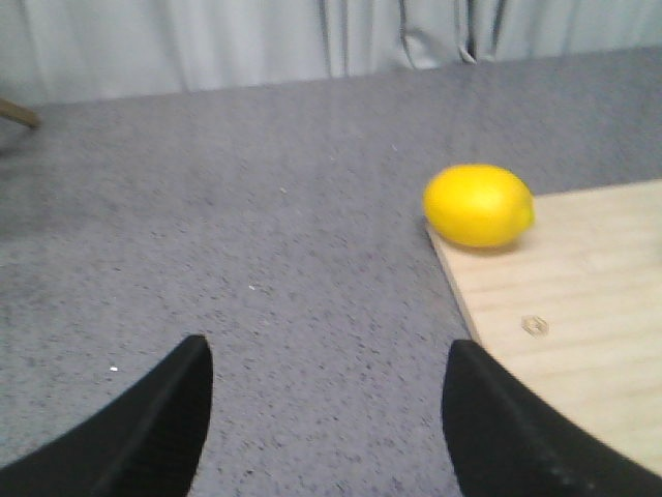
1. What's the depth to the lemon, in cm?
37.9 centimeters
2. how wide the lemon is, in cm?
8.2 centimeters
